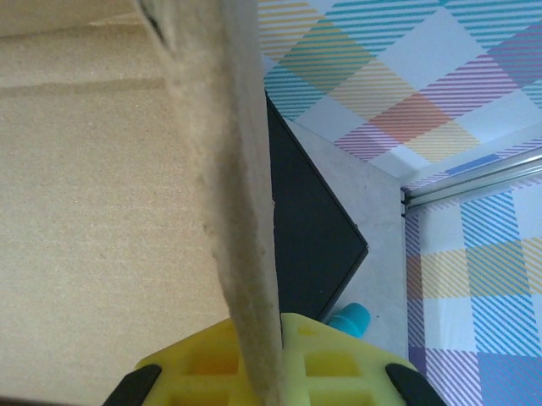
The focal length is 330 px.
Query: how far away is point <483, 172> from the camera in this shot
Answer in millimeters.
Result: 587 millimeters
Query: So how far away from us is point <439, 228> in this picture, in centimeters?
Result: 65.3 centimeters
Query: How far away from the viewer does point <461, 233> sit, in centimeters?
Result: 61.6 centimeters
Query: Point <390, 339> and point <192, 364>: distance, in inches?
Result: 21.6 inches
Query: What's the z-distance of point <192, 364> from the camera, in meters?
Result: 0.066 meters
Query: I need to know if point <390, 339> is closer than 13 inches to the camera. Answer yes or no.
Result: No
